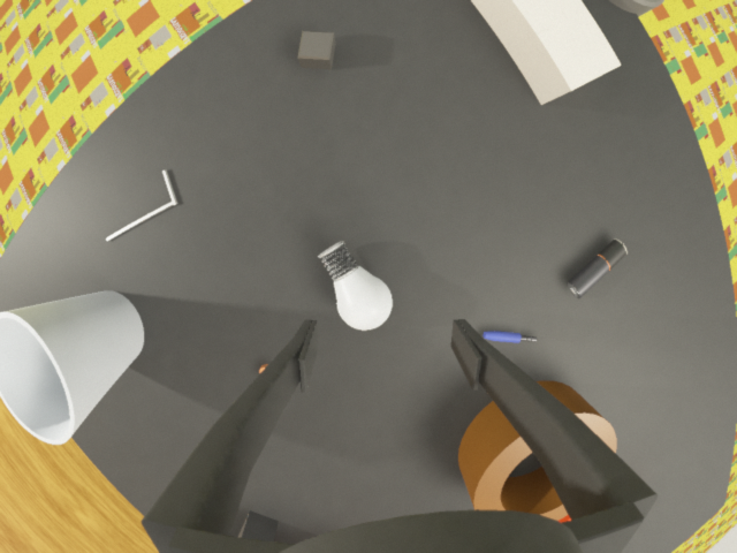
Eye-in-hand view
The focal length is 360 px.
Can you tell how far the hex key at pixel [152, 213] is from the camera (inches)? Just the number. 8.1
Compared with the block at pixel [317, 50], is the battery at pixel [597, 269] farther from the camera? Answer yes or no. Yes
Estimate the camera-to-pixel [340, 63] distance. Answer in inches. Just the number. 7.6
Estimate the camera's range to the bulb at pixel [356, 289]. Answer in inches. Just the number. 7.6
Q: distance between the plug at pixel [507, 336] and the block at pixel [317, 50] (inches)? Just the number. 8.3
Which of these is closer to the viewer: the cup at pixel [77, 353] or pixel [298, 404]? cup at pixel [77, 353]
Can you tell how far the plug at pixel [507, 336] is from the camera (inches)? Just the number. 8.8
